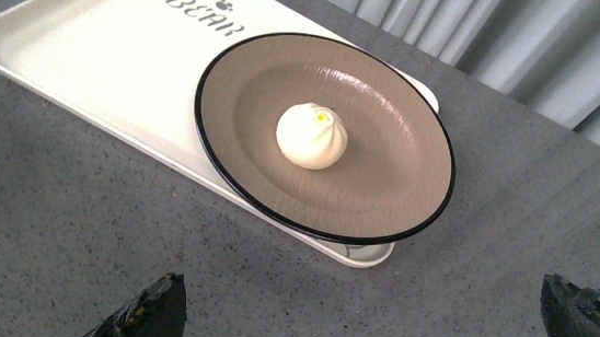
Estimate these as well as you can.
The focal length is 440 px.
Question: Is the width of the white bun greater than 0.1 m? (Y/N)
Answer: N

Question: Horizontally in the photo, is the path from the cream tray seen at (91, 36) to the white bun to the right or to the left?
Answer: right

Question: Which way does the cream tray seen at (91, 36) have to go in the picture to reach the black-rimmed plate seen at (385, 185)? Up or down?
Answer: down

Question: For the cream tray seen at (91, 36) to end up at the black-rimmed plate seen at (385, 185), does it shift right or left?
Answer: right

Question: The white bun remains still. In the picture, must the cream tray seen at (91, 36) travel down or up to get to it?
Answer: down

